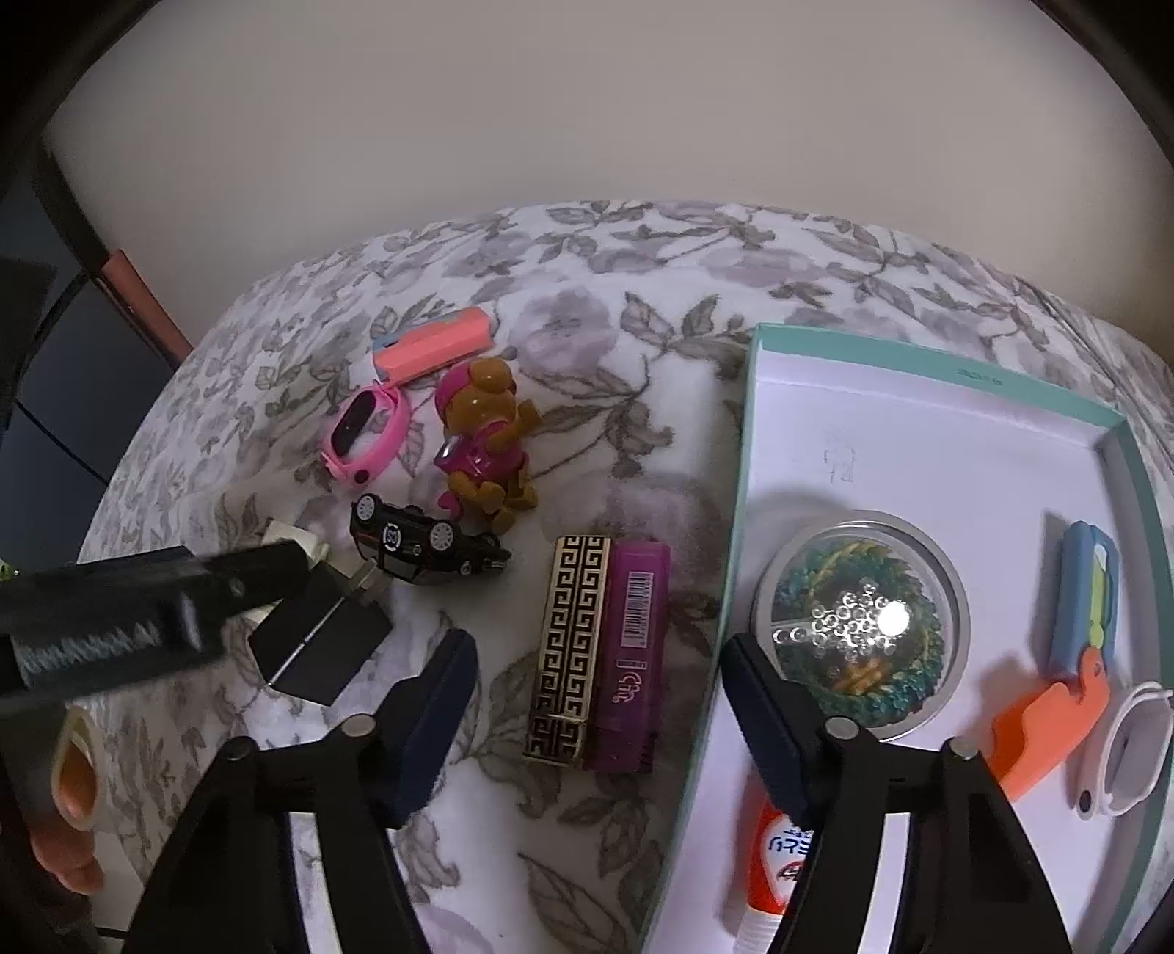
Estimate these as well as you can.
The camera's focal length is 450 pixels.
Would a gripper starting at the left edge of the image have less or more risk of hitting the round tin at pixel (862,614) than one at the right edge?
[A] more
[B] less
[B]
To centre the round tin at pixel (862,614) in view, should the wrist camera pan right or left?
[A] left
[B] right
[B]
